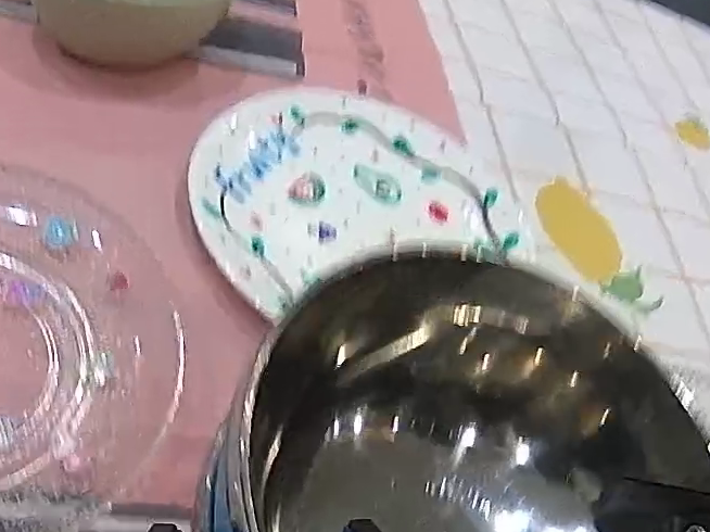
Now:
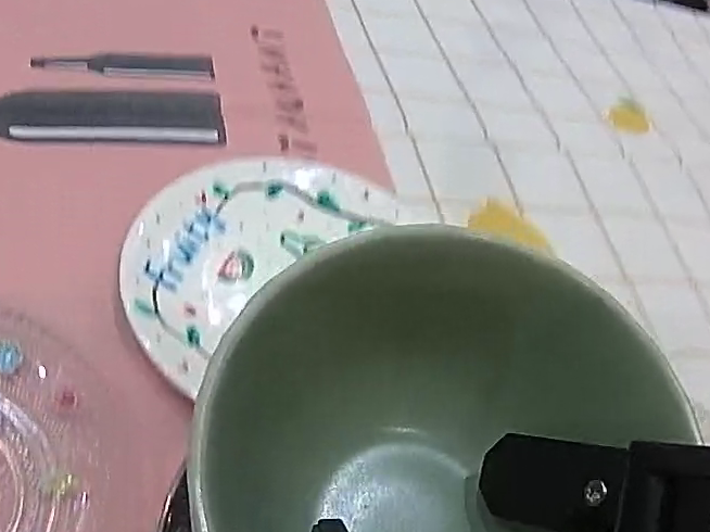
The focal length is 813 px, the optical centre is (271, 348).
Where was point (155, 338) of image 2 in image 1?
[219, 239]
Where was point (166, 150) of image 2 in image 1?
[245, 71]
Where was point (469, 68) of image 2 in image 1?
[545, 57]
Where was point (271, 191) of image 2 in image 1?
[348, 126]
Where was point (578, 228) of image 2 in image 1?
[641, 221]
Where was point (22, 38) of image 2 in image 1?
out of view
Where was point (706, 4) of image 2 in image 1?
out of view
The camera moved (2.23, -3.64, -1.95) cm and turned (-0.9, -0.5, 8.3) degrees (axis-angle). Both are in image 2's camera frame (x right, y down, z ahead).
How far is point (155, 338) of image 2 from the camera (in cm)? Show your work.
Match in image 1: (219, 239)
Lens distortion: small
With the camera's turn undone = (219, 239) rotated by (0.9, 0.5, -8.3) degrees = (210, 234)
Disparity in y = 234 - 338 = -104 px
Pixels from centre = 234 - 348 = -114 px
Depth = (focal length · move down - pixels from centre · move ahead) / disparity = (813 · (-3.64) - (-114) · (-1.95)) / (-104) = (-2959.32 - 222.3) / (-104) = -3181.62 / (-104) = 30.6 cm
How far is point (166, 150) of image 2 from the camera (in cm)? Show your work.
Match in image 1: (245, 71)
Lens distortion: too large to triangulate
Estimated depth ≈ 38.1 cm
